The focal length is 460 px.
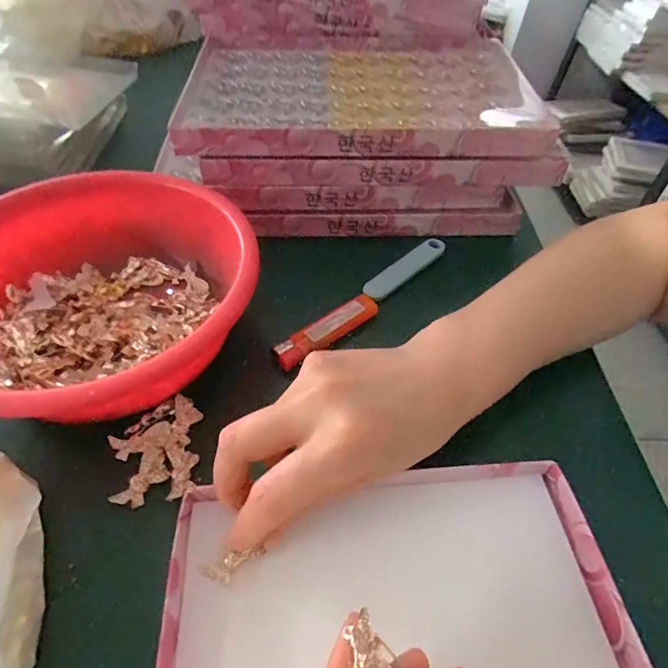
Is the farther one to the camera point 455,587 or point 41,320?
point 41,320

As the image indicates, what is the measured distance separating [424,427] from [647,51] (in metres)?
2.197

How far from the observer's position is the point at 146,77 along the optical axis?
65.5 cm

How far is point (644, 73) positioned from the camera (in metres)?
1.734

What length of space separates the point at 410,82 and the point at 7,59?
0.480m

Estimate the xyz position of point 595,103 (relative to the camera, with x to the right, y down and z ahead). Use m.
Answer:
(1.166, -1.027, 2.030)

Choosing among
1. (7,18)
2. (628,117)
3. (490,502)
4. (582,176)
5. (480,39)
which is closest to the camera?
(490,502)

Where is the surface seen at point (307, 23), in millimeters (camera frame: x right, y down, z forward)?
(-26, -304, 447)

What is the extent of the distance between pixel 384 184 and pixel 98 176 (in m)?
0.210

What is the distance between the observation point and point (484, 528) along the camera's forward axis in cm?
23.5

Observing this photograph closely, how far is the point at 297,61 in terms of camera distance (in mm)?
433

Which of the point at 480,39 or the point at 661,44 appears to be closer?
the point at 480,39

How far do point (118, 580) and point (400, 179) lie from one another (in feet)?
1.100

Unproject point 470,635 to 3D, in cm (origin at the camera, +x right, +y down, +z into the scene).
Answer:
(6.1, 13.6, 20.5)

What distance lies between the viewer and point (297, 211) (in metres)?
0.377

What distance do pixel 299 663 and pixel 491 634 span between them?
8.7cm

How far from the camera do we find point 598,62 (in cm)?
181.4

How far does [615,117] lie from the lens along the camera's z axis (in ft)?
6.968

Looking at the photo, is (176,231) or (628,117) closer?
(176,231)

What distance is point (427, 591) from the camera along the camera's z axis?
21.5 cm

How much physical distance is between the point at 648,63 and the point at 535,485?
216.6 cm

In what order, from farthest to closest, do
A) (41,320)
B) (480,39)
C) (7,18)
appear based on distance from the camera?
(7,18)
(480,39)
(41,320)

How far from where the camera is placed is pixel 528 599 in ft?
0.714
